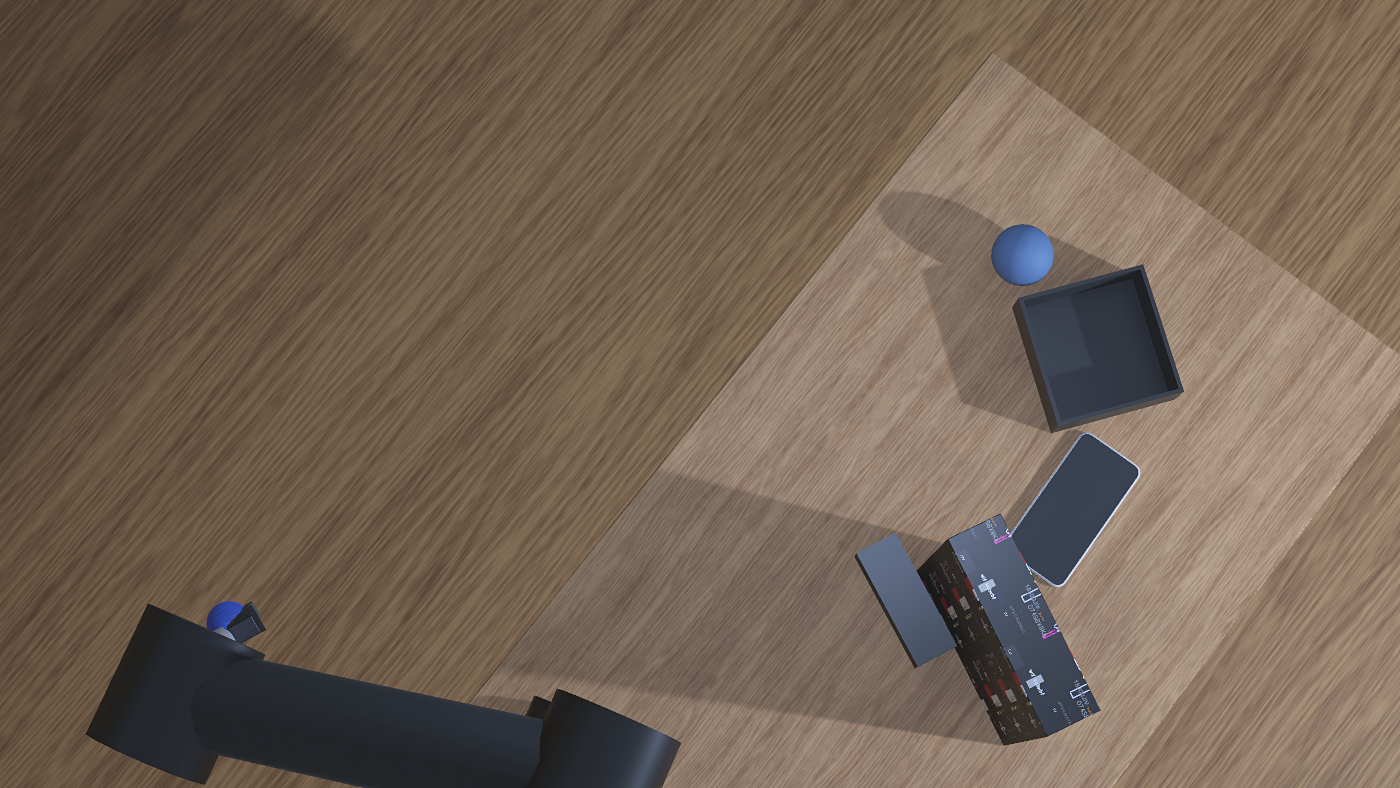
<question>Estimate the camera's range to the block at column 905, row 600. Answer in m. No need to be exact.</question>
<answer>2.3 m</answer>
<question>The box at column 1006, row 634 closer than the point at column 925, row 282? True or false?</question>
<answer>true</answer>
<question>Need the camera-distance difference: the point at column 586, row 447 minus the point at column 1011, row 631. Answer in m. No need to be exact.</question>
<answer>1.3 m</answer>
<question>distance camera the point at column 808, row 597
Answer in m. No need to be exact.</question>
<answer>2.4 m</answer>
<question>Which is the far one, the tray at column 1097, row 348 or the point at column 1126, row 780?</question>
<answer>the point at column 1126, row 780</answer>
